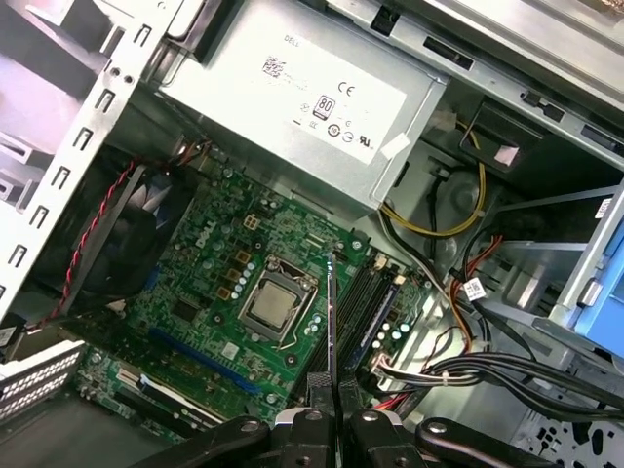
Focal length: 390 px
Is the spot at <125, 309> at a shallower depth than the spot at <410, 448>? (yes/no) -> No
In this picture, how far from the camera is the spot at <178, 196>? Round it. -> About 28 centimeters
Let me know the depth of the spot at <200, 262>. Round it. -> About 35 centimeters
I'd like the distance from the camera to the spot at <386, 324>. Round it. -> About 33 centimeters
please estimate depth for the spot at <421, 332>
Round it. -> About 35 centimeters
